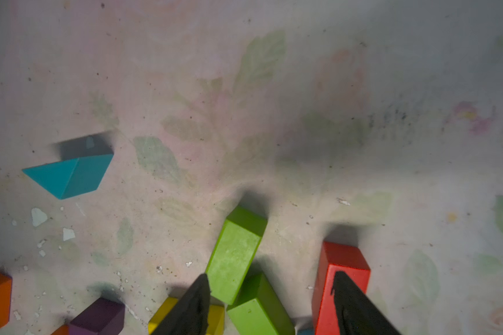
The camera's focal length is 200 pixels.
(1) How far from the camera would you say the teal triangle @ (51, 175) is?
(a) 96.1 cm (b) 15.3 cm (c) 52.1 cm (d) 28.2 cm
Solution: b
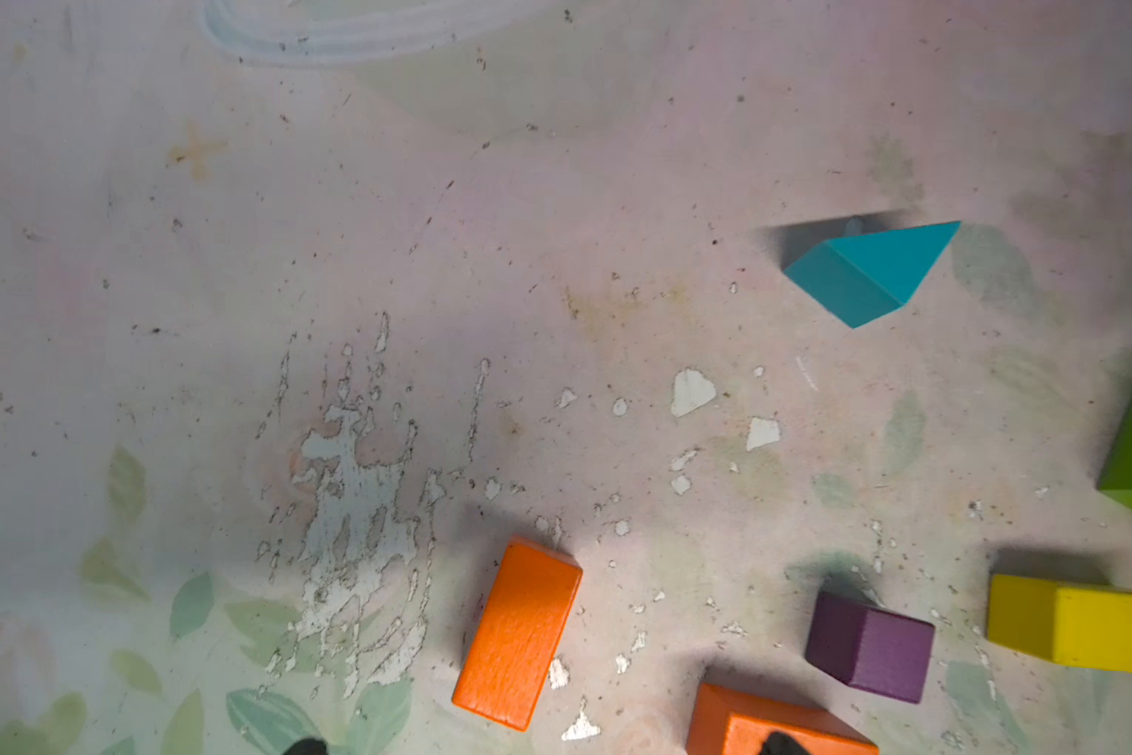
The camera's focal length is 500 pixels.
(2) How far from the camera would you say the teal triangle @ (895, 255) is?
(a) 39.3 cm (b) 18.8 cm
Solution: b
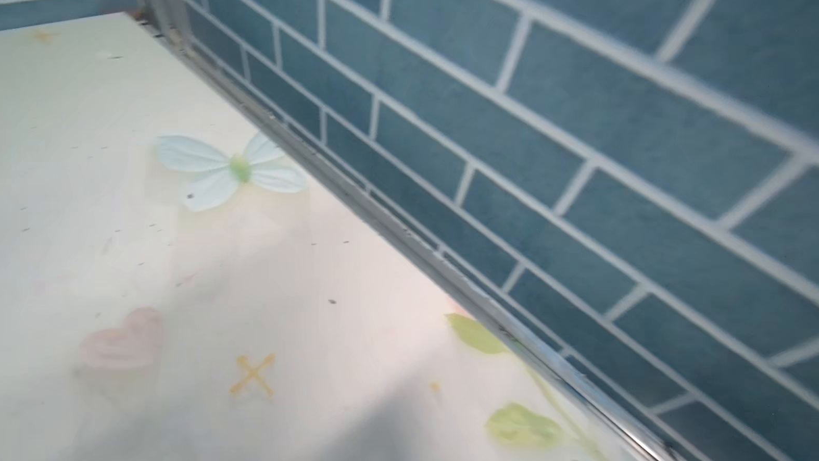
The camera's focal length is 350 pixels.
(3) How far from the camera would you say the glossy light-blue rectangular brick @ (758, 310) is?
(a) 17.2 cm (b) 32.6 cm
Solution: a
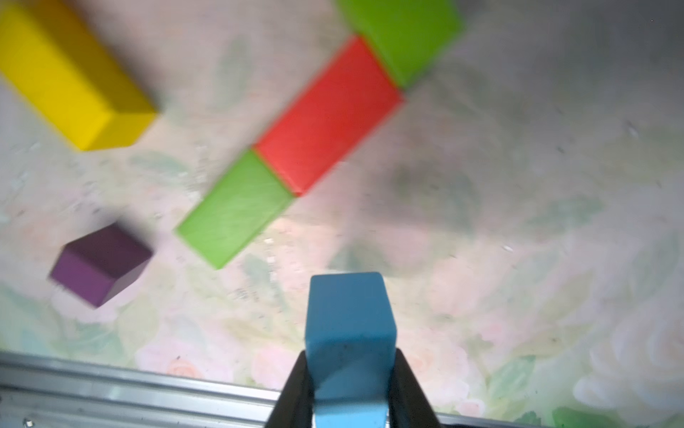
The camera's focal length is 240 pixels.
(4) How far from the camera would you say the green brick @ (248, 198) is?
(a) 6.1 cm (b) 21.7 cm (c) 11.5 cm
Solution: c
